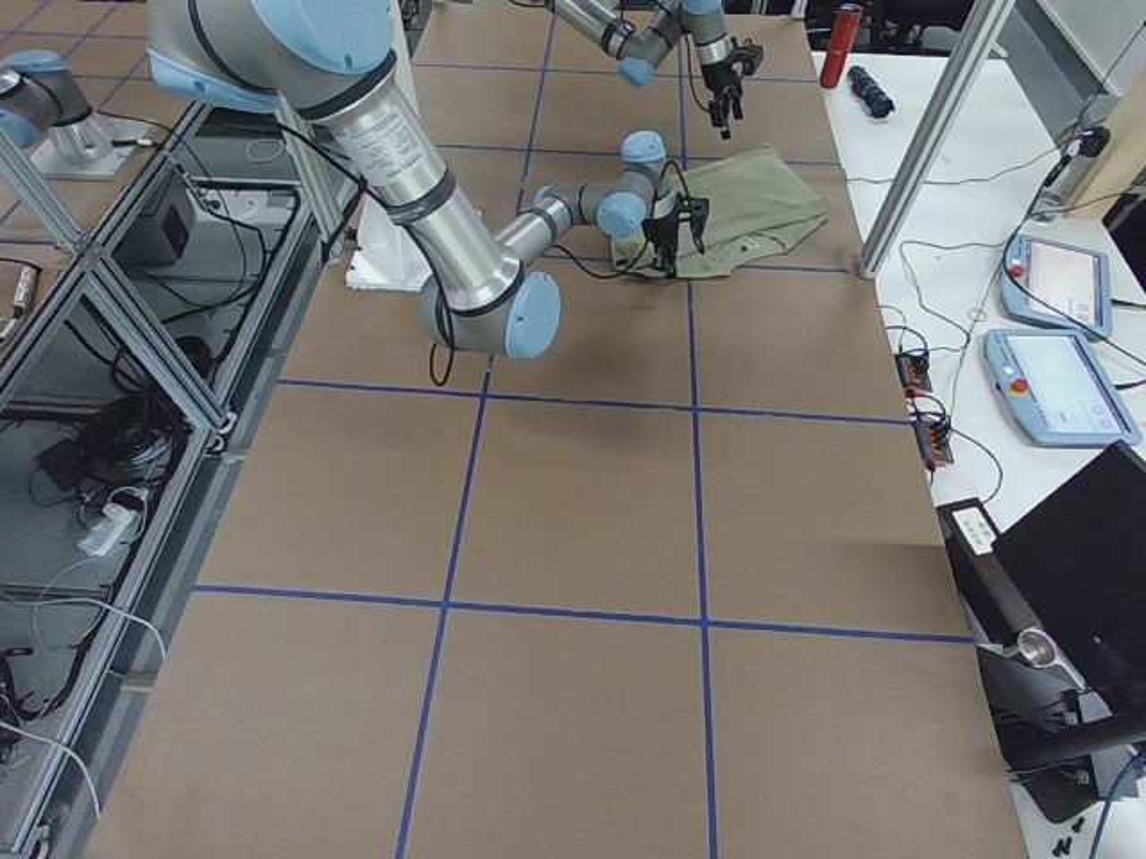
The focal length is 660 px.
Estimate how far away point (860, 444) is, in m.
1.20
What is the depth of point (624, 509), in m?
1.12
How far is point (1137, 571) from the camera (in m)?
0.79
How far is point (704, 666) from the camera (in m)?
0.97
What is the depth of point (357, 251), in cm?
146.4
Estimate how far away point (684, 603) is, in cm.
102.9
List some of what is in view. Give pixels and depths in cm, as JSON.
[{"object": "olive green long-sleeve shirt", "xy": [733, 212], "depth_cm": 156.5}, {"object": "aluminium frame post", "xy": [983, 31], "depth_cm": 101.8}, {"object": "black laptop computer", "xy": [1071, 569], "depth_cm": 89.1}, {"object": "white power strip", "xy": [104, 534], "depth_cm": 185.6}, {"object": "red cylinder bottle", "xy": [846, 29], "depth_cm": 195.1}, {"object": "aluminium frame rail structure", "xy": [135, 348], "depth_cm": 175.6}]
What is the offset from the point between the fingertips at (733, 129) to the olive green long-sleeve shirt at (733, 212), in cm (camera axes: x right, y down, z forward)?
-0.8, 20.8, -3.1
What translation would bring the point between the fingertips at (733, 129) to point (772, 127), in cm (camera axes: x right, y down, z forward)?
15.3, -8.8, 19.0
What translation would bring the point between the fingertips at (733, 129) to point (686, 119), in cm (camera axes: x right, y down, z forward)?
-7.5, -12.4, 21.7
